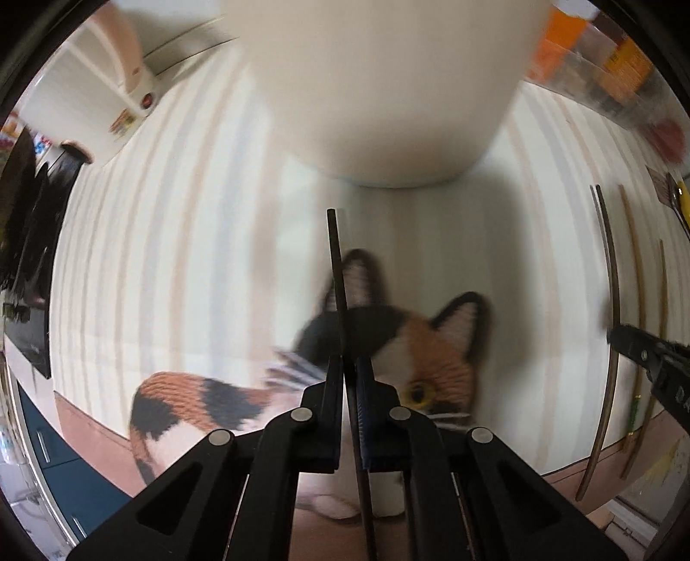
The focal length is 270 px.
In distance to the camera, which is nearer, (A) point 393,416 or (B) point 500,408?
(A) point 393,416

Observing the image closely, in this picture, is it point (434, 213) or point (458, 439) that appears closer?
point (458, 439)

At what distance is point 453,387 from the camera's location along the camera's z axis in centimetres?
12.1

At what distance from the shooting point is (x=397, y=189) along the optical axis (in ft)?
0.451

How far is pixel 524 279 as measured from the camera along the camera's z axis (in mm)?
123

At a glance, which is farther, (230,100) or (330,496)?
(230,100)

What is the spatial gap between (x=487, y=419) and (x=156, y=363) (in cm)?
20.8

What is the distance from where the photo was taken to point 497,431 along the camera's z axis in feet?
0.375

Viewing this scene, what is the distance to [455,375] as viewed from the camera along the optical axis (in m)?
0.121

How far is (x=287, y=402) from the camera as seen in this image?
126 mm

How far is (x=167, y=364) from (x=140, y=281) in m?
0.066

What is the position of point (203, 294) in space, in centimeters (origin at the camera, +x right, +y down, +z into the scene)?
(-8.8, 0.0, 14.2)

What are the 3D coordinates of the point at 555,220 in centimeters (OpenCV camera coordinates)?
(13.1, -4.7, 12.4)

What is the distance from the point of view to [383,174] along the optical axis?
0.127 m

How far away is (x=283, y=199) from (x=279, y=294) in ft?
0.183

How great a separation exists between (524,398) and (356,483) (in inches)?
4.12

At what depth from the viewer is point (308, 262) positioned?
137mm

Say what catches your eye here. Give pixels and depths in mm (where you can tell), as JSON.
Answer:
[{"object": "white appliance", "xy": [99, 86]}, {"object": "thin black chopstick", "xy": [335, 276], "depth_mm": 134}, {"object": "cream utensil holder", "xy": [380, 86]}]
